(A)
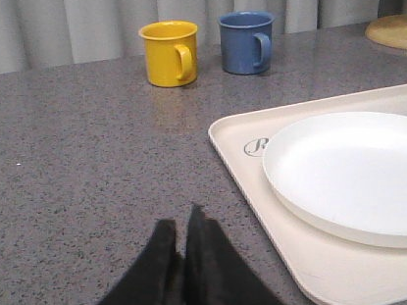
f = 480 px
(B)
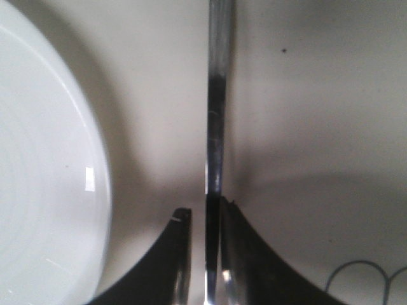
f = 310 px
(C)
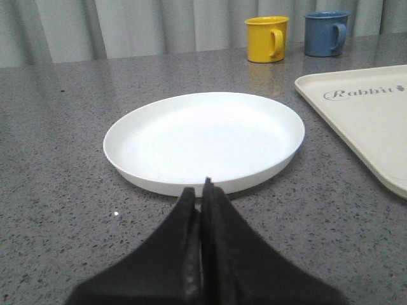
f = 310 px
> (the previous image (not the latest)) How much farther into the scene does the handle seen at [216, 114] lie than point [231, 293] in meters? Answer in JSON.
{"answer_m": 0.032}
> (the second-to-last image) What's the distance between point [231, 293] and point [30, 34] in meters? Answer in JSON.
{"answer_m": 0.119}
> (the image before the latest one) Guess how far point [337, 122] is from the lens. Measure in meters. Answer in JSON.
{"answer_m": 0.126}
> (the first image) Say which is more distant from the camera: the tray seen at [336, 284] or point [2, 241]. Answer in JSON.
{"answer": "point [2, 241]"}
